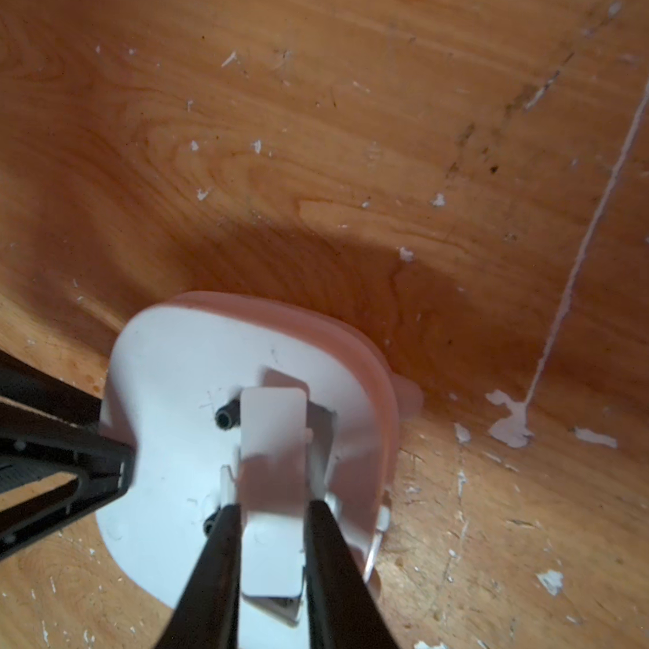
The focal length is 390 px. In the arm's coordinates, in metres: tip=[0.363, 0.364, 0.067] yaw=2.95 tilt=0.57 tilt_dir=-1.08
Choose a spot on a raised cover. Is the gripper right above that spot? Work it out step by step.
Raised cover: at (270, 433)
Where the gripper would land: (277, 525)
Offset right in the picture ≈ -0.003 m
Offset up in the picture ≈ 0.020 m
Picture right, in the arm's axes = (cos(yaw), sin(yaw)) = (cos(2.95), sin(2.95)) = (-0.982, 0.190)
Picture up, in the arm's axes = (-sin(yaw), cos(yaw)) = (-0.190, -0.982)
Move = offset right * picture right + offset up * picture up = -0.003 * (-0.982, 0.190) + 0.020 * (-0.190, -0.982) = (-0.001, -0.020) m
Goal = tip + move = (0.363, 0.364) + (-0.001, -0.020) = (0.362, 0.344) m
Length of the move = sqrt((-0.001)^2 + (-0.020)^2) = 0.02002 m
Lined up (within 0.02 m)? 0.02002 >= 0.02, so no
